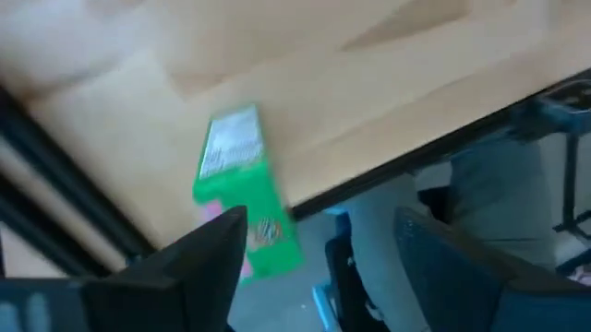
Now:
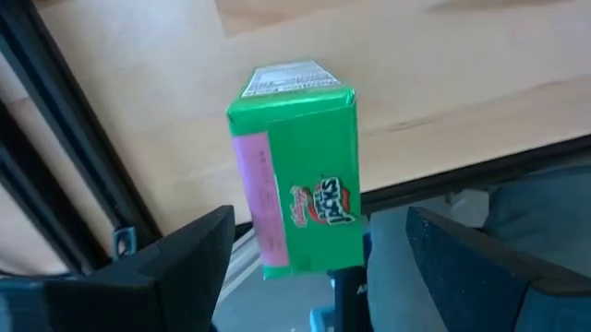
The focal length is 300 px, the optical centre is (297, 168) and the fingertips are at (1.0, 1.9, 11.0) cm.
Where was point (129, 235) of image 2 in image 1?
[137, 263]
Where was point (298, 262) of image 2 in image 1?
[259, 271]
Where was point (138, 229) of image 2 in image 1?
[143, 255]
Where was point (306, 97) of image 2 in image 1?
[239, 175]
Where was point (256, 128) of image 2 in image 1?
[212, 196]
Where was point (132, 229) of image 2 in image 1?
[139, 256]
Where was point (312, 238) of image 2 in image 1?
[263, 255]
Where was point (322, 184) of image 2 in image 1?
[262, 222]
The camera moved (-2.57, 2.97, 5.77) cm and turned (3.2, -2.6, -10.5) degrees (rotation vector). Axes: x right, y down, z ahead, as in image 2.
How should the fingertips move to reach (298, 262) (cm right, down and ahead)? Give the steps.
Match in image 1: (259, 271)
Lens distortion: small
With the camera's turn undone = (259, 271) rotated by (-3.2, 2.6, 10.5) degrees = (252, 282)
Parallax in x = 252 − 298 = -46 px
Pixels from centre = 252 − 297 = -45 px
Depth = (focal length × move right − pixels from centre × move ahead) / parallax = (300 × (-2.57) − (-45) × 5.77) / (-46) = (-771 − (-259.65)) / (-46) = -511.35 / (-46) = 11.1 cm
Right of the camera = (x − centre x) × depth / focal length = (298 − 297) × 11.1 / 300 = 0.0 cm
Down from the camera = (y − centre y) × depth / focal length = (262 − 168) × 11.1 / 300 = 3.5 cm
Offset = (right, down, depth) − fingertips = (0.0, 3.5, 11.1) − (1.0, 1.9, 11.0) = (-1.0, 1.6, 0.1) cm
Between the fingers? maybe
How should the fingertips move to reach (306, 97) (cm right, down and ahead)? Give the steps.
Match in image 1: (239, 175)
Lens distortion: small
With the camera's turn undone = (239, 175) rotated by (-3.2, 2.6, 10.5) degrees = (251, 182)
Parallax in y = 182 − 97 = 85 px
Pixels from centre = 182 − 168 = 14 px
Depth = (focal length × move down − pixels from centre × move ahead) / parallax = (300 × 2.97 − 14 × 5.77) / 85 = (891 − 80.78) / 85 = 810.22 / 85 = 9.5 cm
Right of the camera = (x − centre x) × depth / focal length = (306 − 297) × 9.5 / 300 = 0.3 cm
Down from the camera = (y − centre y) × depth / focal length = (97 − 168) × 9.5 / 300 = -2.2 cm
Offset = (right, down, depth) − fingertips = (0.3, -2.2, 9.5) − (1.0, 1.9, 11.0) = (-0.7, -4.1, -1.5) cm
Between the fingers? no
